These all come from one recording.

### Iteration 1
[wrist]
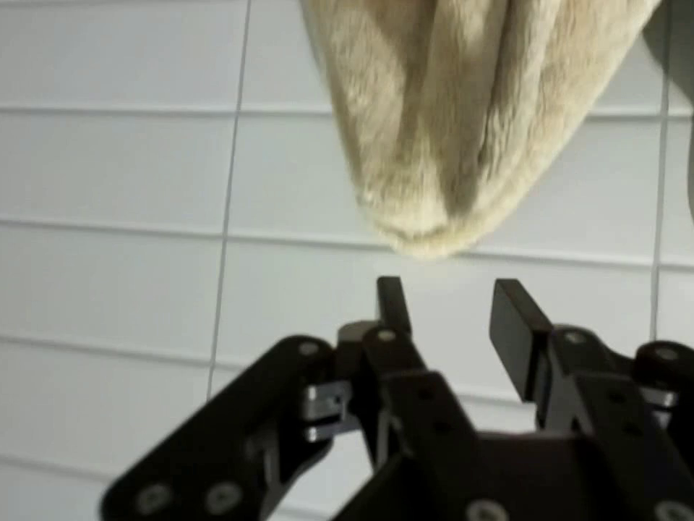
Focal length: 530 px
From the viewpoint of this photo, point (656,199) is 25 cm away.
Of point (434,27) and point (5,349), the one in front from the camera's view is point (434,27).

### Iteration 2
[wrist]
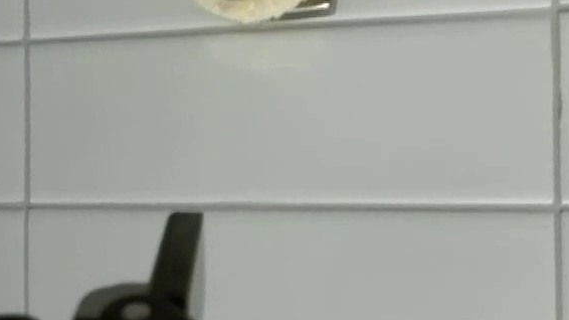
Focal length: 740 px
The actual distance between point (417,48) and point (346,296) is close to 10 cm.
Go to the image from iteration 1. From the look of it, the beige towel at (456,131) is 18 cm from the camera.

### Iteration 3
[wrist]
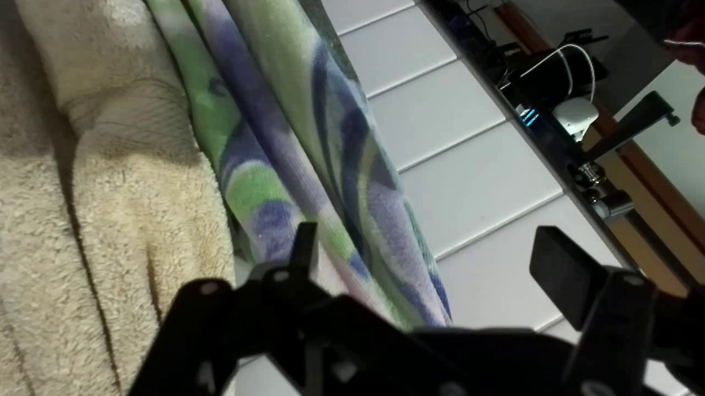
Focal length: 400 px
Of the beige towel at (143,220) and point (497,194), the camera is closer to the beige towel at (143,220).

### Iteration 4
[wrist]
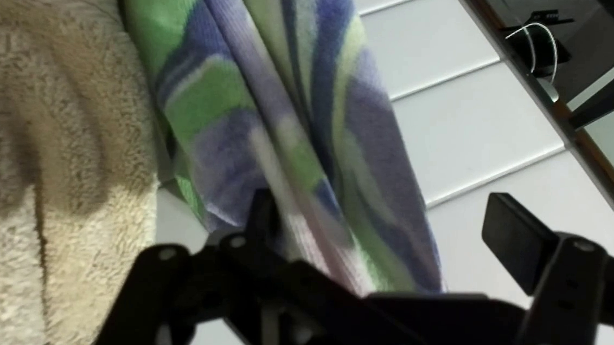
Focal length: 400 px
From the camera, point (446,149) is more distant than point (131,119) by 10 cm.
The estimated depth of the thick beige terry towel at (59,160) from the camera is 15 cm.
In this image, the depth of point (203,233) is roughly 23 cm.
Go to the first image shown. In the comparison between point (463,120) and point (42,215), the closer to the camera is point (463,120).
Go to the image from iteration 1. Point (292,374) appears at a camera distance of 11 cm.
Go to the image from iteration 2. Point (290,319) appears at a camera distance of 31 cm.
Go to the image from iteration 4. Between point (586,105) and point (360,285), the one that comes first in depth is point (360,285).
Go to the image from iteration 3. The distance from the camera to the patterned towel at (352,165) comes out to 20 cm.
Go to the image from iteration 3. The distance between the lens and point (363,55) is 37 cm.
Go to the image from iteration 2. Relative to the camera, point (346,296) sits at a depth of 30 cm.
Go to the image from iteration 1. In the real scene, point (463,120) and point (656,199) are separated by 14 cm, point to point.
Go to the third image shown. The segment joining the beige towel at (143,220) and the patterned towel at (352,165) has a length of 11 cm.
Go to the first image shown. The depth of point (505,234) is 27 cm.
